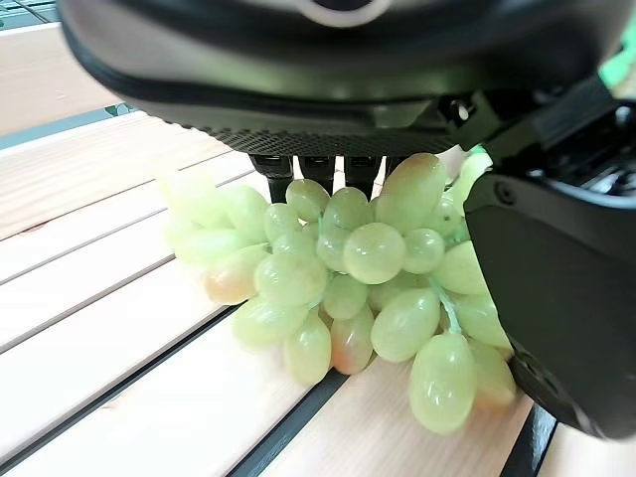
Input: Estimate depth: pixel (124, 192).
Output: Approximately 256 mm.
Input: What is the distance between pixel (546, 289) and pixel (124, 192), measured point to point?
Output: It comes to 300 mm.
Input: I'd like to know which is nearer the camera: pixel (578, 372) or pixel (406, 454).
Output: Pixel (578, 372) is the nearer one.
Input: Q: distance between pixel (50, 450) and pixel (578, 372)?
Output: Somewhere around 170 mm.
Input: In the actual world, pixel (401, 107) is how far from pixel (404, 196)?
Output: Close to 51 mm.
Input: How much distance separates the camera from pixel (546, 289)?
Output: 64 mm, roughly.
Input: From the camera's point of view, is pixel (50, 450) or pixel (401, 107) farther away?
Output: I'd go with pixel (50, 450).
